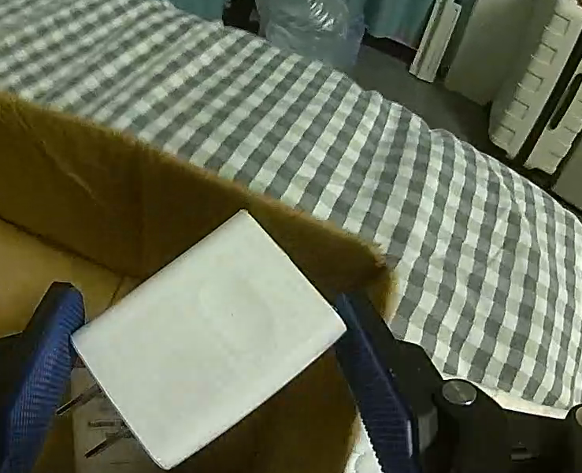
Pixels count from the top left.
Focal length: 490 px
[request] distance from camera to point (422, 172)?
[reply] 12 in.
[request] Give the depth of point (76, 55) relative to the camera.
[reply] 12 in.
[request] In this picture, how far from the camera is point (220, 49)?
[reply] 14 in.
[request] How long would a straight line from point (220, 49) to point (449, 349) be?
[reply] 11 in.
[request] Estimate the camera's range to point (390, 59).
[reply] 77 in.
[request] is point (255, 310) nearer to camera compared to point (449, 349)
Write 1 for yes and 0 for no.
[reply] 1
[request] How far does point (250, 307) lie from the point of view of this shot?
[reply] 4 in.
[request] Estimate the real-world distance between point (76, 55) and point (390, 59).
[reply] 73 in.
